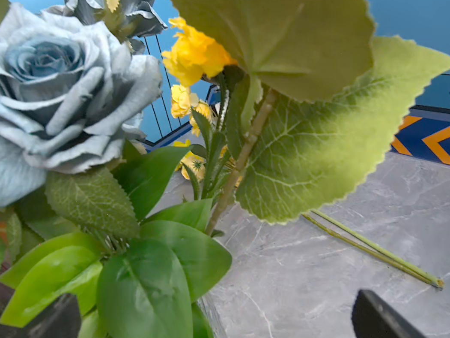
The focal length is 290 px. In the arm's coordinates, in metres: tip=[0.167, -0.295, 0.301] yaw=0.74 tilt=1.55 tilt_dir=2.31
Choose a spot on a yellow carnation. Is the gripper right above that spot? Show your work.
Yellow carnation: pixel (193, 53)
Where the gripper would land: below the image
Gap right in the image: about -0.002 m
Gap up in the image: about 0.069 m
Image right, in the arm's axes = (cos(yaw), sin(yaw)) = (cos(0.74), sin(0.74)) = (0.738, 0.674)
Image up, in the arm's axes = (-sin(yaw), cos(yaw)) = (-0.674, 0.738)
Move = gap right * image right + gap up * image up = -0.002 * (0.738, 0.674) + 0.069 * (-0.674, 0.738) = (-0.048, 0.050) m
Goal = tip + move = (0.167, -0.295) + (-0.048, 0.050) = (0.119, -0.245) m
Distance to move = sqrt((-0.048)^2 + 0.050^2) = 0.069 m
Lined up (within 0.02 m)? 0.069 >= 0.02, so no
